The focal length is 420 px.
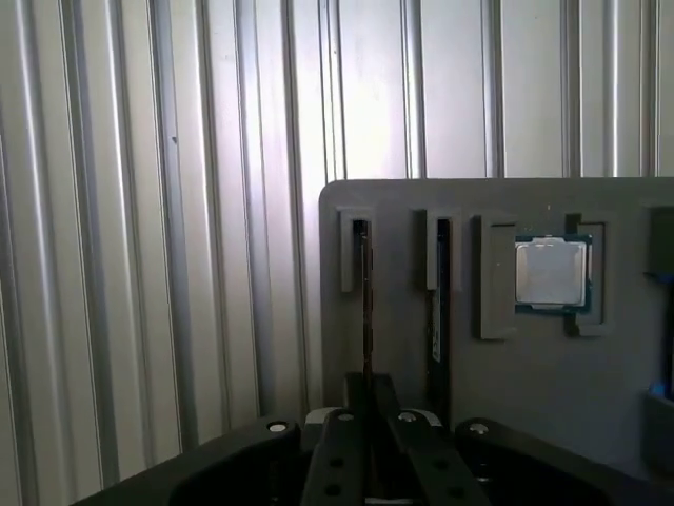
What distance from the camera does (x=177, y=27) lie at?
193 millimetres

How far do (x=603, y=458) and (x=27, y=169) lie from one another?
1.034ft

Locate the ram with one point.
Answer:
(367, 306)

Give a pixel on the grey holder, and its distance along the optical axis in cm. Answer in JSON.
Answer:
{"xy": [548, 422], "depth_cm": 20.5}

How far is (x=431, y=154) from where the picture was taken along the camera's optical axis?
0.201 metres

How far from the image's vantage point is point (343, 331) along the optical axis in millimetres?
197

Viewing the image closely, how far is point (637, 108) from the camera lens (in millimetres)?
205

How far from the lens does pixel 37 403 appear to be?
0.201 metres

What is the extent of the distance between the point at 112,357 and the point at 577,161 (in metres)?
0.249

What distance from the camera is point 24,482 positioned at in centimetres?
20.4

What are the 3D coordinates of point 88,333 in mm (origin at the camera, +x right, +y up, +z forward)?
(-121, -37, 200)

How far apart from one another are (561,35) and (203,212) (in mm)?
194

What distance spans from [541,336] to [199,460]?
17.1 cm

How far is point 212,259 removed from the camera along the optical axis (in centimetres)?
20.1

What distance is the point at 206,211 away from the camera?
0.199m

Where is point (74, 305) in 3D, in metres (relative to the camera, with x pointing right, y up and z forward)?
(-0.127, -0.023, 0.199)
